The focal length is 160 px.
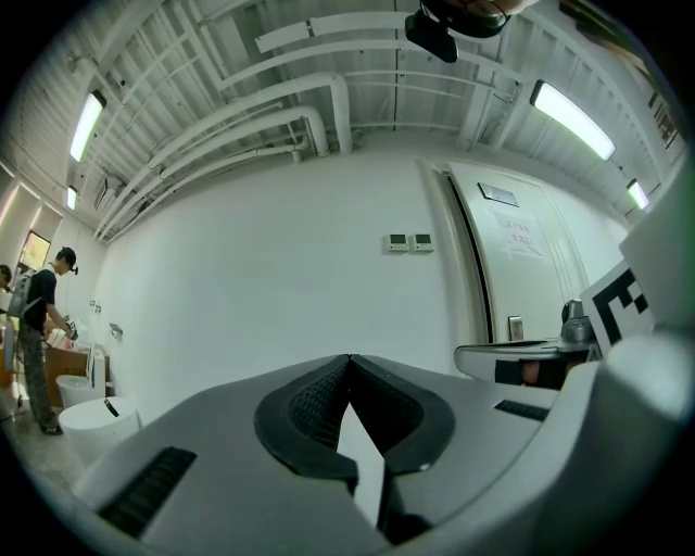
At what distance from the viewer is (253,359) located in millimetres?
610

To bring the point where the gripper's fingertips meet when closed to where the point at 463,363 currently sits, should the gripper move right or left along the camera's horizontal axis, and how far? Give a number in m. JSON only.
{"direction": "right", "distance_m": 0.127}

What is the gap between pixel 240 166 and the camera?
46.74 inches

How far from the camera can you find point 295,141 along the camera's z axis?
94.4cm

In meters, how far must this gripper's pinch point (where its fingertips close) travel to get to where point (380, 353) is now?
0.53

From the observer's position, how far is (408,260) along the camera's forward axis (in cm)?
68.4

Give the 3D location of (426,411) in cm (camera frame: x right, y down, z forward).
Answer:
(2.9, 4.9, 4.7)

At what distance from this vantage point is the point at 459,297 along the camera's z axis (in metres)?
0.60

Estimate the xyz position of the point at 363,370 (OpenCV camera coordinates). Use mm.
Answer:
(9, 54, 86)

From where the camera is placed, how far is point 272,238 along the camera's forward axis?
0.82 metres

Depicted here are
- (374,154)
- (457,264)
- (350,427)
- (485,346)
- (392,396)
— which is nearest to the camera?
(392,396)

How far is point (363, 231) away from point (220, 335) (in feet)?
2.83

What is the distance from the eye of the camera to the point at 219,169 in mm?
1204

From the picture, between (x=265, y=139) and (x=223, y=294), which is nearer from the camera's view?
(x=223, y=294)

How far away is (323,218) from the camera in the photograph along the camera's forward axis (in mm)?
816

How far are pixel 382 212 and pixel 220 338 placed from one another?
1023mm

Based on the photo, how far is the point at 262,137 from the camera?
1.07m

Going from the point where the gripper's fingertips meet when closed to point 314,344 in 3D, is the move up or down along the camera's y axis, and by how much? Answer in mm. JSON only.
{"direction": "down", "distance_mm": 212}

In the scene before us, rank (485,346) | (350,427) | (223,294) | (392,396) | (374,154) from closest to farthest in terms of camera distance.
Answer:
(392,396) < (485,346) < (350,427) < (223,294) < (374,154)

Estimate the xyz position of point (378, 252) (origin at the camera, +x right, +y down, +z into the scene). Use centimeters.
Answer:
(13.9, -10.9, 71.2)

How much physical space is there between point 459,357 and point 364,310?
1.571 feet

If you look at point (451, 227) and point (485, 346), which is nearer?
point (485, 346)

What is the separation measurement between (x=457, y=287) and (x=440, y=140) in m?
1.27

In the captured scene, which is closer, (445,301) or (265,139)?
(445,301)

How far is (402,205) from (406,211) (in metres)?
0.04

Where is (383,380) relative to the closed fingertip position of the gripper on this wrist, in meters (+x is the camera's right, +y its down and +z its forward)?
(0.010, -0.003, -0.039)

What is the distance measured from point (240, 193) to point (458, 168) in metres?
1.48
